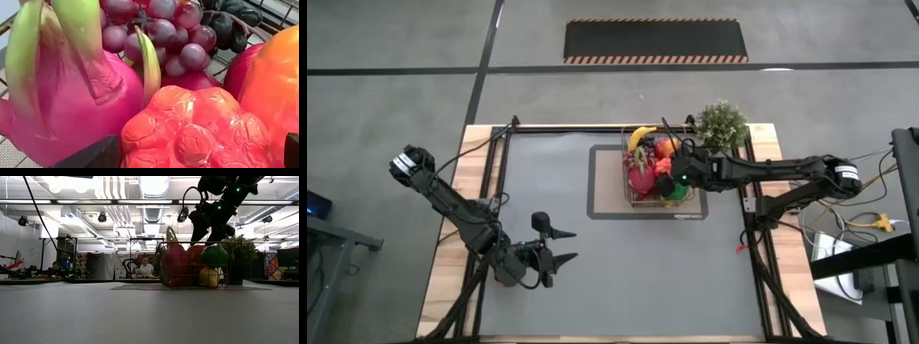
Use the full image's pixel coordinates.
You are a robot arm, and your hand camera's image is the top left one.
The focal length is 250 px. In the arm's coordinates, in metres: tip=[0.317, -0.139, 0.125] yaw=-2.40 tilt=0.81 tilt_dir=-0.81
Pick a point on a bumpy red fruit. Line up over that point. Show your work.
Bumpy red fruit: at (196, 161)
Where the gripper would land: (207, 147)
Gap right in the picture ≈ -0.005 m
Gap up in the picture ≈ -0.007 m
Picture right, in the arm's axes = (cos(yaw), sin(yaw)) = (cos(-2.40), sin(-2.40)) = (-0.737, -0.675)
Picture up, in the arm's axes = (-sin(yaw), cos(yaw)) = (0.675, -0.737)
Move = gap right × picture right + gap up × picture up = -0.005 × (-0.737, -0.675) + (-0.007) × (0.675, -0.737) = (-0.001, 0.009) m
Target = tip + move = (0.317, -0.139) + (-0.001, 0.009) = (0.316, -0.130) m
Distance to move = √((-0.001)² + 0.009²) = 0.009 m
Already lined up (within 0.02 m)? 0.009 < 0.02, so yes
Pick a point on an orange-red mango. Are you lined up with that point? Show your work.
Orange-red mango: at (298, 85)
Where the gripper would land: (207, 147)
Gap right in the picture ≈ 0.048 m
Gap up in the picture ≈ 0.033 m
Picture right, in the arm's axes = (cos(yaw), sin(yaw)) = (cos(-2.40), sin(-2.40)) = (-0.737, -0.675)
Picture up, in the arm's axes = (-sin(yaw), cos(yaw)) = (0.675, -0.737)
Move = gap right × picture right + gap up × picture up = 0.048 × (-0.737, -0.675) + 0.033 × (0.675, -0.737) = (-0.013, -0.057) m
Target = tip + move = (0.317, -0.139) + (-0.013, -0.057) = (0.304, -0.196) m
Distance to move = √((-0.013)² + (-0.057)²) = 0.058 m
Lined up (within 0.02 m)? 0.058 ≥ 0.02, so no
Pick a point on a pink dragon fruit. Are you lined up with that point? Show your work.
Pink dragon fruit: at (57, 100)
Where the gripper would land: (207, 147)
Gap right in the picture ≈ -0.072 m
Gap up in the picture ≈ 0.023 m
Picture right, in the arm's axes = (cos(yaw), sin(yaw)) = (cos(-2.40), sin(-2.40)) = (-0.737, -0.675)
Picture up, in the arm's axes = (-sin(yaw), cos(yaw)) = (0.675, -0.737)
Move = gap right × picture right + gap up × picture up = -0.072 × (-0.737, -0.675) + 0.023 × (0.675, -0.737) = (0.069, 0.032) m
Target = tip + move = (0.317, -0.139) + (0.069, 0.032) = (0.386, -0.107) m
Distance to move = √(0.069² + 0.032²) = 0.076 m
Lined up (within 0.02 m)? 0.076 ≥ 0.02, so no
